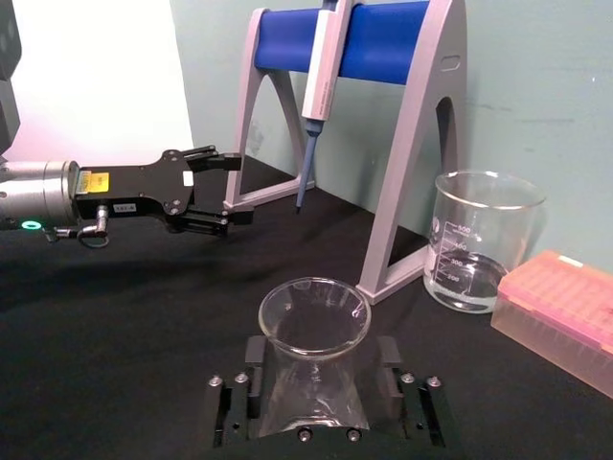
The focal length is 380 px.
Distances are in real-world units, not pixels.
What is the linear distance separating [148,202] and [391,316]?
0.246 m

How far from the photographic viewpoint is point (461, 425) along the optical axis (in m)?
0.264

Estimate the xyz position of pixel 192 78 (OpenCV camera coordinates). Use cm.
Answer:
(-27.4, -37.5, 92.5)

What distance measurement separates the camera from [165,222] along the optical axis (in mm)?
336

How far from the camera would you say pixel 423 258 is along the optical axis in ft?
1.403

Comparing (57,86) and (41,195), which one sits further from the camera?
(57,86)

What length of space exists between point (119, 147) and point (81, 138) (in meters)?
0.085

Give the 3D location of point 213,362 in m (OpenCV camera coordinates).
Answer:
(-0.077, 0.112, 0.317)

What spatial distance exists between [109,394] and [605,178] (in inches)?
17.57

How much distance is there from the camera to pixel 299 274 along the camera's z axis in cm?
42.7

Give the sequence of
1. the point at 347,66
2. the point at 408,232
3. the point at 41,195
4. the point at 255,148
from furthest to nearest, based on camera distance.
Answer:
the point at 255,148 > the point at 408,232 > the point at 347,66 > the point at 41,195

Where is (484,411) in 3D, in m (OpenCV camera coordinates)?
(0.132, 0.133, 0.274)

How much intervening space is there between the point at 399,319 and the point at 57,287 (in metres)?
0.369

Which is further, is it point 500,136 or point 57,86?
point 57,86

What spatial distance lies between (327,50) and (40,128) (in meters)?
0.796

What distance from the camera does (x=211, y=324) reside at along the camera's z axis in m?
0.357

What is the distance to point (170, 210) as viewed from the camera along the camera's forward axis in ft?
1.048

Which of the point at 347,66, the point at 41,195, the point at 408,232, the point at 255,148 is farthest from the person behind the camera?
the point at 255,148

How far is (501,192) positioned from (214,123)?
2.353 ft

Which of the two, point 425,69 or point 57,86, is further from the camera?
point 57,86

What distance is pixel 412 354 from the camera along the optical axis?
1.056 feet

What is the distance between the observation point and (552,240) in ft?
1.222

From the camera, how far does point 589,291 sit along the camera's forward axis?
30.9 centimetres
